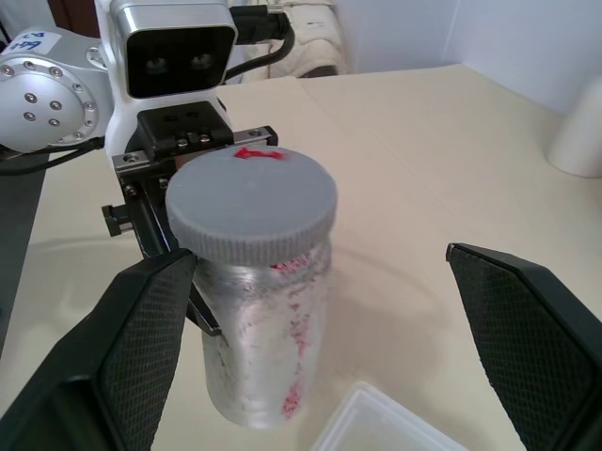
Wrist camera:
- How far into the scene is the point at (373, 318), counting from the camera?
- Close to 0.299 m.
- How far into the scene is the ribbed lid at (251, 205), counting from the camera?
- Close to 0.107 m.
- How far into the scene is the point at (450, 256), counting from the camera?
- Close to 0.103 m.
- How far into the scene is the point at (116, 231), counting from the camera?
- Close to 0.178 m.
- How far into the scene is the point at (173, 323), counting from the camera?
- Close to 0.084 m.
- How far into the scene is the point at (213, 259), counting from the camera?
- Close to 0.102 m.
